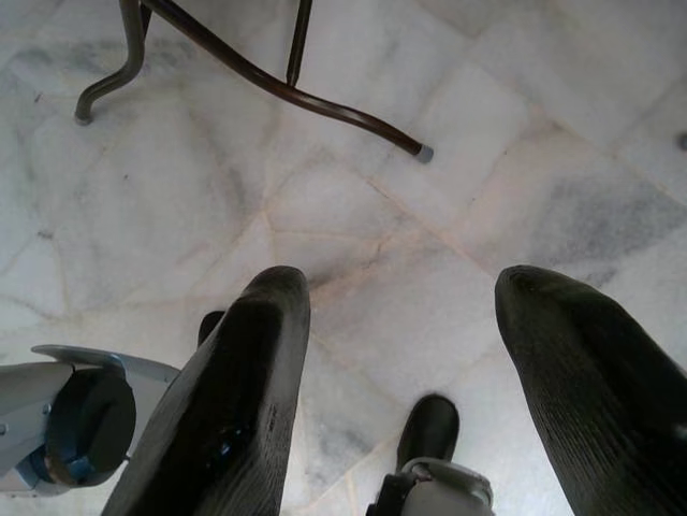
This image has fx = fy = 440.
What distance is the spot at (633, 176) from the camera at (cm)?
Approximately 64.9 centimetres.
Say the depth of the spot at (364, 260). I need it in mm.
Estimated at 682 millimetres.
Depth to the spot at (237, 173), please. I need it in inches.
Approximately 29.4 inches.
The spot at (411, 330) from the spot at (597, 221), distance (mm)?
320 millimetres
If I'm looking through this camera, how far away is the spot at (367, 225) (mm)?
Somewhere near 692 millimetres.
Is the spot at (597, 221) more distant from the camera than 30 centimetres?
yep
